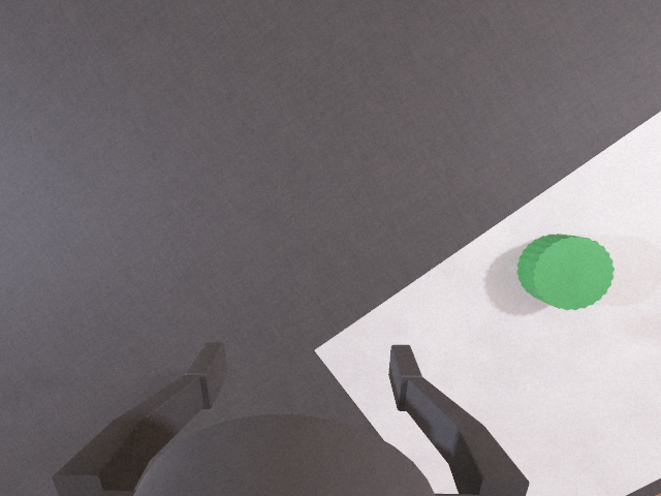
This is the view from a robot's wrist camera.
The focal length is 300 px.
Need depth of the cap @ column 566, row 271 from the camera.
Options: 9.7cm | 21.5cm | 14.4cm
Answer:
21.5cm
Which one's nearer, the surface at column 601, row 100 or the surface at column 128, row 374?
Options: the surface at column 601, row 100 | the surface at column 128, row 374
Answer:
the surface at column 601, row 100
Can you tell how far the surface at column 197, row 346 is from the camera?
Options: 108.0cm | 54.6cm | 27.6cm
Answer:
27.6cm
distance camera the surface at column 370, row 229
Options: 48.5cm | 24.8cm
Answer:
24.8cm
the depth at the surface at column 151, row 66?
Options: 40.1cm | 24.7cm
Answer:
24.7cm
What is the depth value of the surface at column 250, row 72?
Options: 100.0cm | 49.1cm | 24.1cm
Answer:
24.1cm
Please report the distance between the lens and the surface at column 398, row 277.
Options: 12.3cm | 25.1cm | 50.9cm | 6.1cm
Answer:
25.1cm
